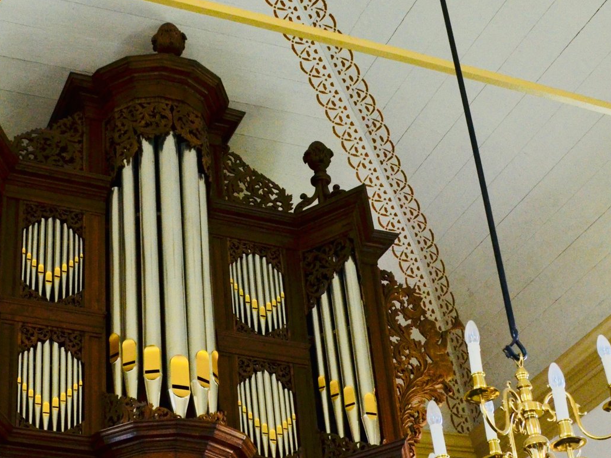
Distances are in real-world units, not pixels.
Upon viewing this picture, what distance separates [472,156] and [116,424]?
347cm

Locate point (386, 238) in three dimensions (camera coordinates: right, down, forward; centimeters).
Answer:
(54, 7, 902)

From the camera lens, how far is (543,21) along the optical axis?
28.2 ft

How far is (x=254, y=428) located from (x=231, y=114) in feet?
8.09

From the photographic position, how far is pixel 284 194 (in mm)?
9123

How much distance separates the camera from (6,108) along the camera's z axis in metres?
9.26

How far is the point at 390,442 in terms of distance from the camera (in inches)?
305

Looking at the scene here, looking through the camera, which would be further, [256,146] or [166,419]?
[256,146]

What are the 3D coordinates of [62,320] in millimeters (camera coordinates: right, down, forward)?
(-1417, 531, 7685)

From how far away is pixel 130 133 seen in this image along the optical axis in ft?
28.3

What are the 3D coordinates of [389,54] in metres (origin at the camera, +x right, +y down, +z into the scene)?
(0.42, -0.89, 6.88)

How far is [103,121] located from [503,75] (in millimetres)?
2683

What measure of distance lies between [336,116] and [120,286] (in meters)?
2.55

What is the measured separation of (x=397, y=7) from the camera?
9106mm

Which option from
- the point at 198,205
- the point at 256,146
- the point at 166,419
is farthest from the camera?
the point at 256,146

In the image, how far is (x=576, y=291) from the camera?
364 inches

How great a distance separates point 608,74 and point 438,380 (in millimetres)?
2175

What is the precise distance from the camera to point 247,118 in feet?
31.9

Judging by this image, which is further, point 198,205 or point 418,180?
point 418,180

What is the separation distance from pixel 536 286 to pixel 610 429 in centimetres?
123

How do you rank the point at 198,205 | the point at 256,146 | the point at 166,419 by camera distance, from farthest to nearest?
1. the point at 256,146
2. the point at 198,205
3. the point at 166,419

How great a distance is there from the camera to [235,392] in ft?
25.8

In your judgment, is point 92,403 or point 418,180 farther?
point 418,180
